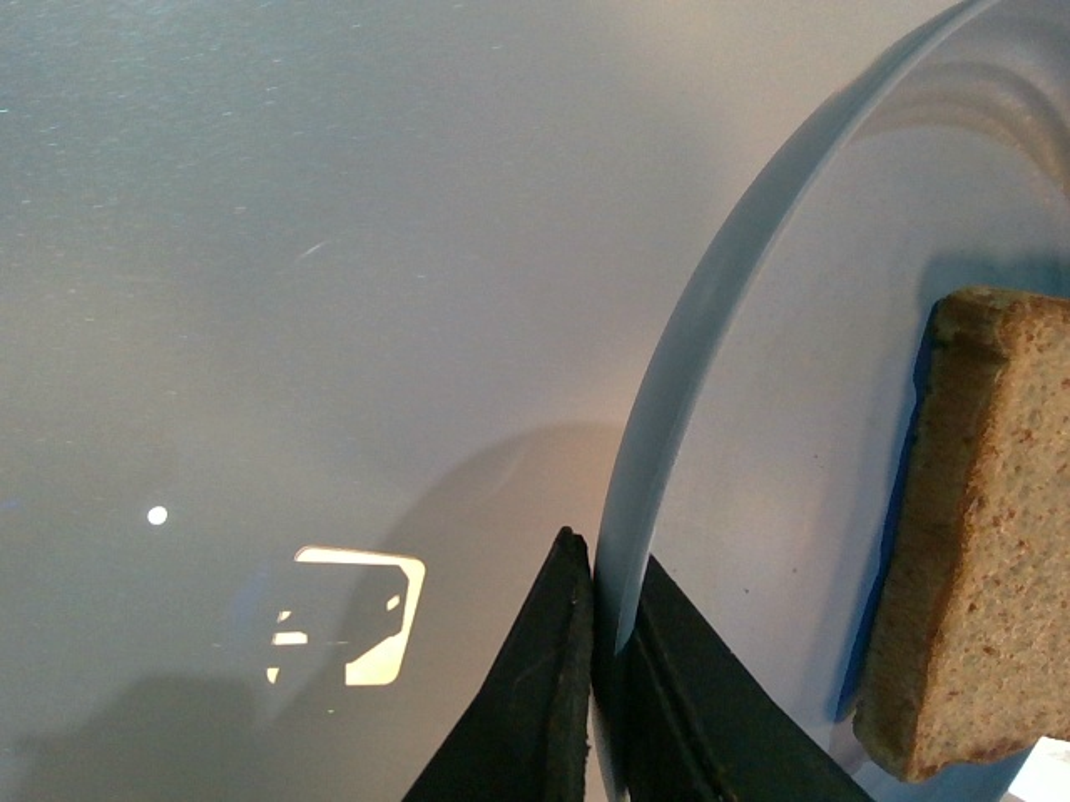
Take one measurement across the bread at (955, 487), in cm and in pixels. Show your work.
True span ≈ 10.7 cm
Edge pixels: (955, 293), (955, 764)
Span in the image = 764 - 293 = 471 px
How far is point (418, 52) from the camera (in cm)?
23.6
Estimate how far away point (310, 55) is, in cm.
21.7
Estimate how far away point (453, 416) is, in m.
0.257
